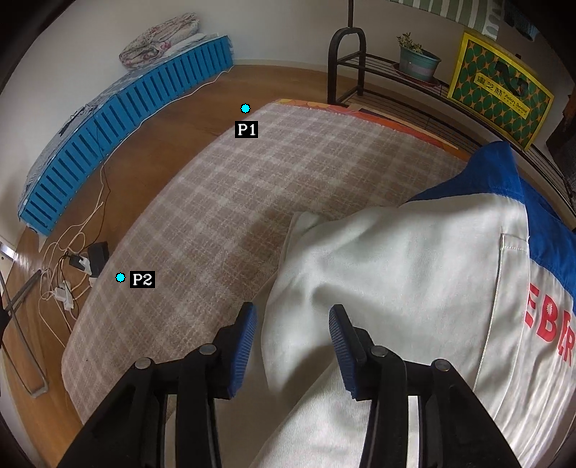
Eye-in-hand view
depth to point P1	86.3 centimeters
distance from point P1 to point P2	95.8 centimeters
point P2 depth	19.8 centimeters
